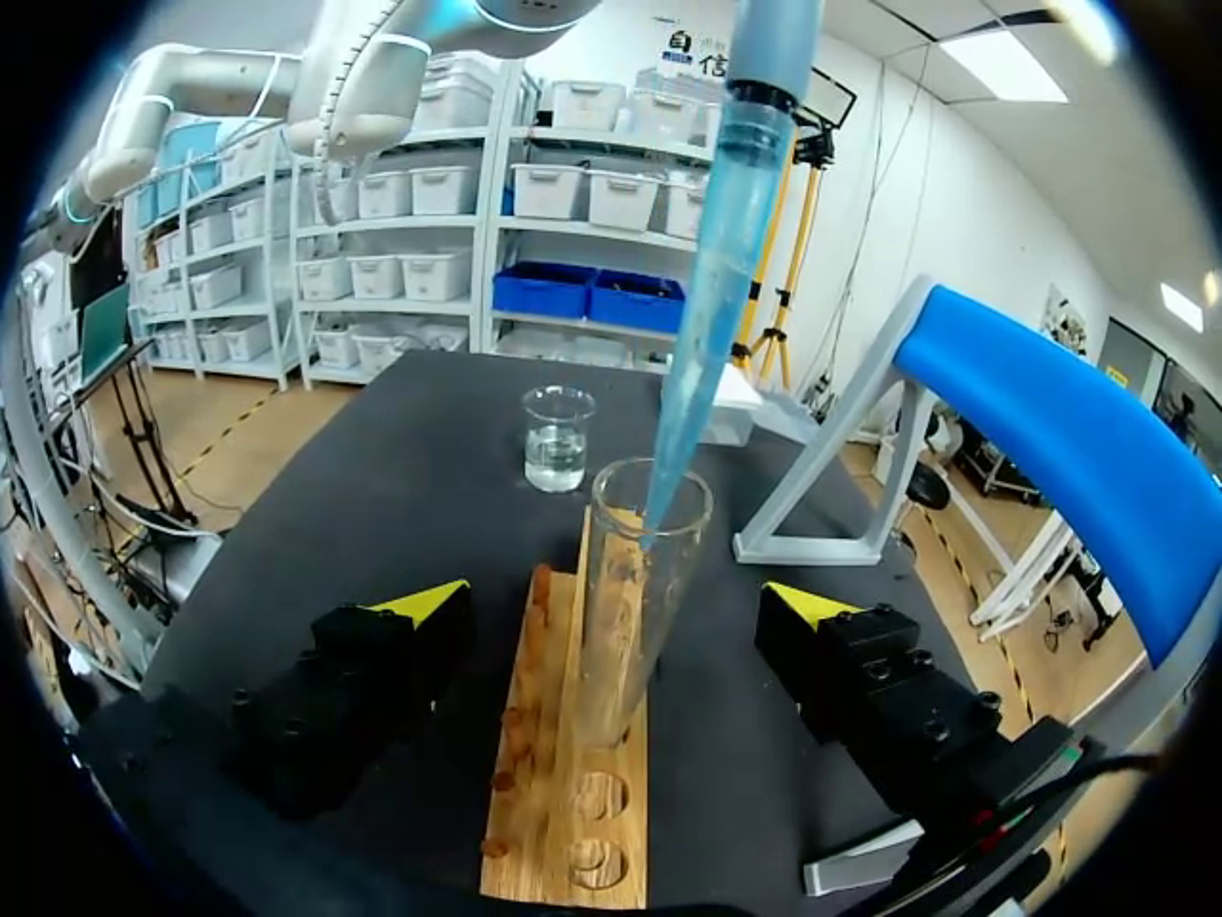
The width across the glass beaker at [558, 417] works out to 2.0 in.
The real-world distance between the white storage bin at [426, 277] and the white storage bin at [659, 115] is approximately 49.6 in.
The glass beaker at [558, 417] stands 3.2 in high.
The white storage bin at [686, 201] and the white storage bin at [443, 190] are 41.8 in apart.
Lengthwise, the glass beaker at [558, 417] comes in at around 3.9 in.
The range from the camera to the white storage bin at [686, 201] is 54.7 in.
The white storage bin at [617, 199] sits 54.3 in from the camera.
